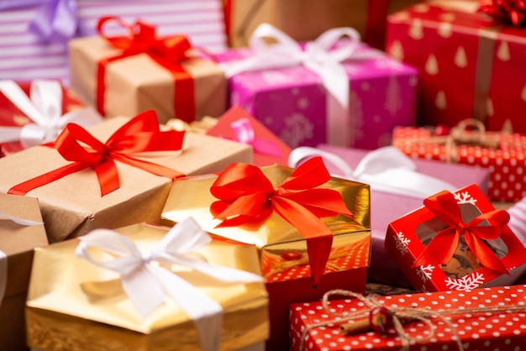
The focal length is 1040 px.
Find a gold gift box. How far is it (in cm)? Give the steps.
Pixel: (281, 229)
Edge pixels: (165, 206), (370, 239)
Size in pixels = √((370 - 165)² + (239 - 206)²) = 208 px
Real size ≈ 15.5 cm
Depth = focal length × real size / size in pixels = 1040 × 15.5 / 208 = 77.5 cm
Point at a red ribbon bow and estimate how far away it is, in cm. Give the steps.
Pixel: (110, 153)
Edge pixels: (7, 191), (184, 133)
Size in pixels = √((184 - 7)² + (191 - 133)²) = 186 px
Real size ≈ 15.0 cm
Depth = focal length × real size / size in pixels = 1040 × 15.0 / 186 = 83.9 cm
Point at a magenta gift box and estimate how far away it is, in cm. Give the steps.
Pixel: (312, 102)
Edge pixels: (231, 96), (414, 105)
Size in pixels = √((414 - 231)² + (105 - 96)²) = 183 px
Real size ≈ 18.4 cm
Depth = focal length × real size / size in pixels = 1040 × 18.4 / 183 = 104.6 cm
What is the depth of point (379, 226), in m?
0.869
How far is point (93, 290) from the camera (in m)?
0.701
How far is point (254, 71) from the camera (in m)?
1.050
